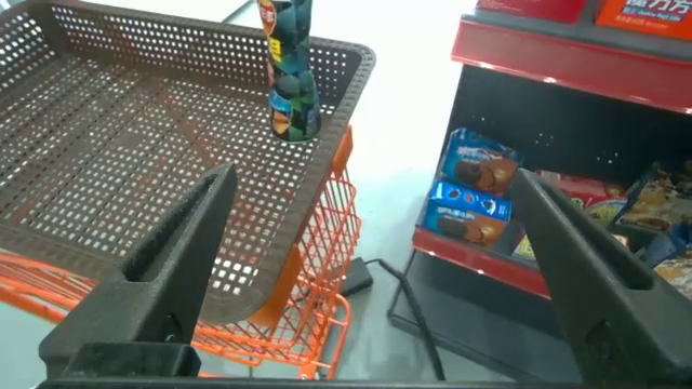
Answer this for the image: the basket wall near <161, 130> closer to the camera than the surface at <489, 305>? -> Yes
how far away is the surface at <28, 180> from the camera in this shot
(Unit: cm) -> Maybe 39.5 centimetres.
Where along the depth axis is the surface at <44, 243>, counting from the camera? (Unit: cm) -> 28.3 centimetres.
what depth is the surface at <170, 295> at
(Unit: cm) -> Its depth is about 8.2 centimetres.
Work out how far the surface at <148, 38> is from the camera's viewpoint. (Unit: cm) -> About 50.3 centimetres.
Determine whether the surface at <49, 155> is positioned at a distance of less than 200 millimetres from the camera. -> No
